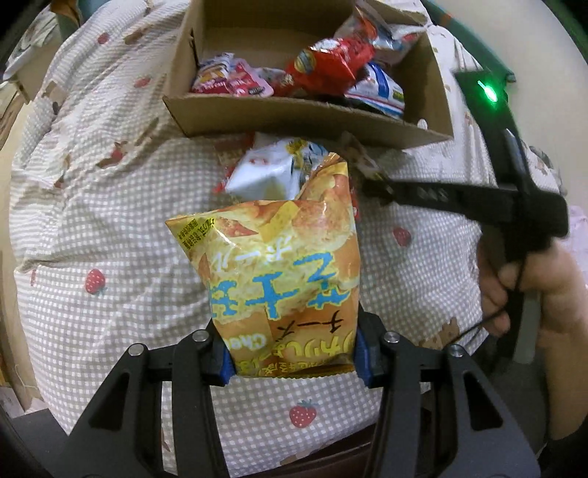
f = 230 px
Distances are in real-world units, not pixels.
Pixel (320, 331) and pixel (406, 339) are 34 mm apart.
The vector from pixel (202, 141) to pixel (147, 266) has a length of 126 mm.
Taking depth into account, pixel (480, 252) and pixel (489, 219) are 47 mm apart.
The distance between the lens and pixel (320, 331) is 79 mm.
